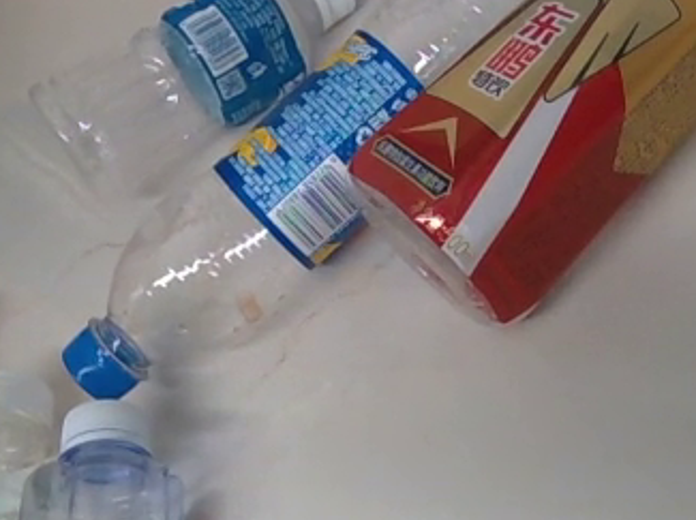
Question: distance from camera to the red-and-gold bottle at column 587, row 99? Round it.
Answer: Approximately 10 in.

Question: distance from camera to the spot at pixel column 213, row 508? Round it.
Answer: Approximately 12 in.

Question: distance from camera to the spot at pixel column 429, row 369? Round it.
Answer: Approximately 11 in.

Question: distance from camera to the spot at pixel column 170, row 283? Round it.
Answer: Approximately 12 in.

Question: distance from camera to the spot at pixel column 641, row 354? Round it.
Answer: Approximately 10 in.

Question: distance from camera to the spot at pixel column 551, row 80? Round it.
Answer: Approximately 10 in.

